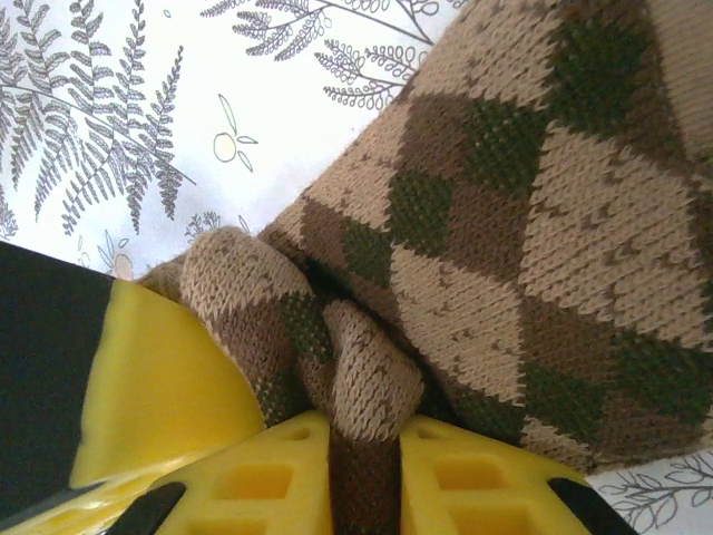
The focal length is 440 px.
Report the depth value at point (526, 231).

It's 70mm away.

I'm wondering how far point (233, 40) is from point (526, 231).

roughly 88mm

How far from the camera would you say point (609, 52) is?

Its depth is about 62mm.

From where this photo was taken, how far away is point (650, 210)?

It's roughly 63mm from the lens.

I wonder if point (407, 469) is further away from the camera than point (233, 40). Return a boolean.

false

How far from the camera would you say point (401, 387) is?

About 83mm from the camera.

